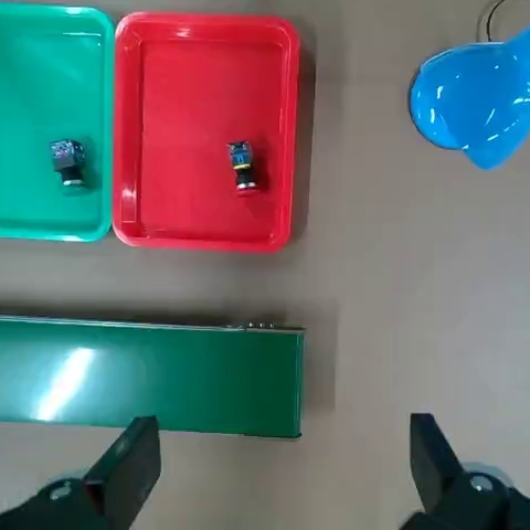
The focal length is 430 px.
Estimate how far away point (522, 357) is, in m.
0.657
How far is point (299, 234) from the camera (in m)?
0.650
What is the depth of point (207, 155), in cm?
64.1
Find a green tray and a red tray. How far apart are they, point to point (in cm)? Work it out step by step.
Green tray: at (81, 372), depth ≈ 60.3 cm
Red tray: at (205, 82), depth ≈ 63.2 cm
Difference across the image ≈ 45.8 cm
Depth difference = 63.2 - 60.3 = 2.9 cm
Distance = √(difference across the image² + depth difference²) = √(45.8² + 2.9²) = 45.9 cm
